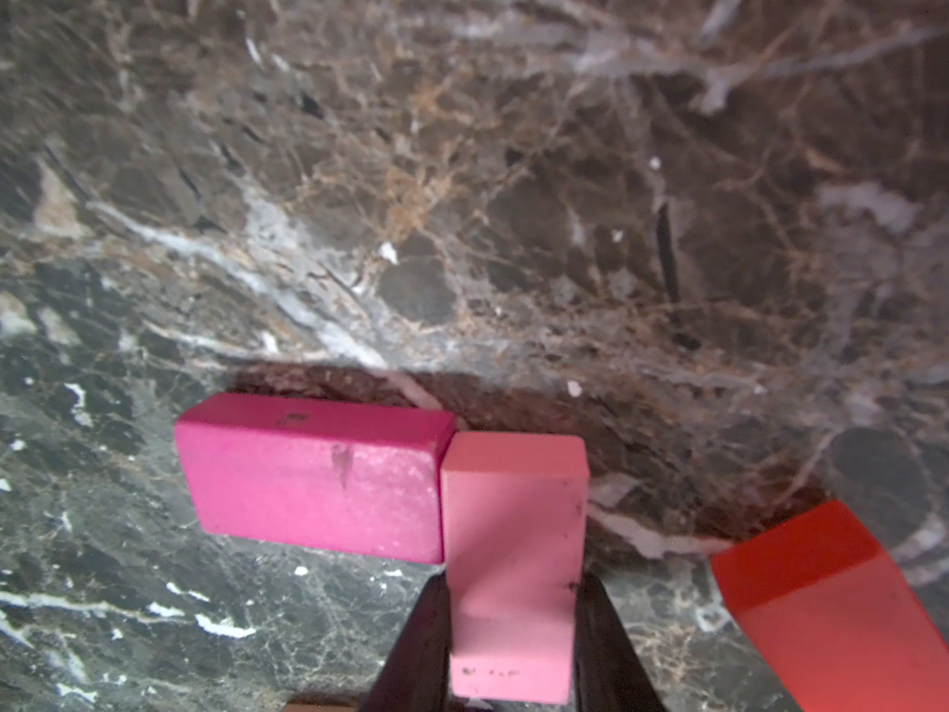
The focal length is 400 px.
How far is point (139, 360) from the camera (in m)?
0.10
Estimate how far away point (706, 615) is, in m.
0.10
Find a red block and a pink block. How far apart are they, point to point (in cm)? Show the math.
Red block: at (827, 609), depth ≈ 7.7 cm
Pink block: at (308, 473), depth ≈ 8.4 cm
Offset across the image ≈ 10.6 cm
Depth offset = 8.4 − 7.7 = 0.7 cm
Distance = √(offset across the image² + depth offset²) = √(10.6² + 0.7²) = 10.6 cm
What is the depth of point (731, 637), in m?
0.10
